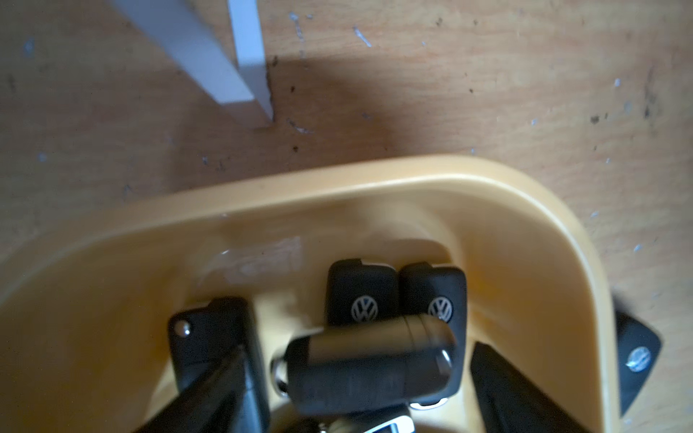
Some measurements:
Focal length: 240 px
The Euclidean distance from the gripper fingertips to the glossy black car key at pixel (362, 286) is 0.025 m.
